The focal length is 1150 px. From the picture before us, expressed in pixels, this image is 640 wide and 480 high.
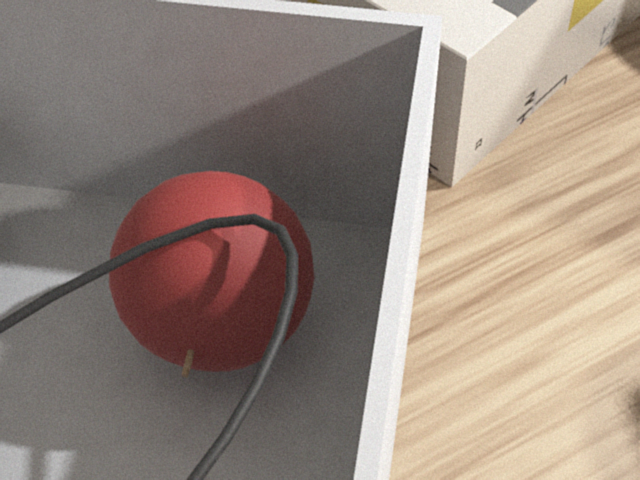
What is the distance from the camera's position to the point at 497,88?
492 mm

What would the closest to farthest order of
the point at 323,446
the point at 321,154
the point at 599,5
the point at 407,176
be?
the point at 407,176 < the point at 323,446 < the point at 321,154 < the point at 599,5

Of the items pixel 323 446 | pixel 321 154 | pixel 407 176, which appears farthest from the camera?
pixel 321 154

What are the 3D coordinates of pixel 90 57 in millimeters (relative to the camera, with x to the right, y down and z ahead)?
(-88, -70, 444)

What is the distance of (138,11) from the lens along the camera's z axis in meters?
0.420

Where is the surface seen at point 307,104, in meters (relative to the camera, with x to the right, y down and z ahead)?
(-0.005, -0.052, 0.445)

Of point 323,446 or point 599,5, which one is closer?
point 323,446

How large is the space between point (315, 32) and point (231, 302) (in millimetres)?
102

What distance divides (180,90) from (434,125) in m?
0.113

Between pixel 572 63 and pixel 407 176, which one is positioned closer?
pixel 407 176

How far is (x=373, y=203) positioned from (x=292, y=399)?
0.304 ft

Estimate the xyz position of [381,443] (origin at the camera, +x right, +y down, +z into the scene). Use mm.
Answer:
(16, 54, 307)

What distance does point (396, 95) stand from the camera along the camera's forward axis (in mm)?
434

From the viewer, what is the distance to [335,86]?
435 mm

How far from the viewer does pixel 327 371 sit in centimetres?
45.6

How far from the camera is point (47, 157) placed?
1.631ft

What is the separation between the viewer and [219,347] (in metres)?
0.414

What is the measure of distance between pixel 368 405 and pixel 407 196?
0.075 m

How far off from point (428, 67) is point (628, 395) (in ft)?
0.515

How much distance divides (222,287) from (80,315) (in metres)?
0.098

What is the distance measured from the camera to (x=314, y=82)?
435 mm

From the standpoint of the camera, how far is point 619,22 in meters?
0.564

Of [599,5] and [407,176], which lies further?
[599,5]
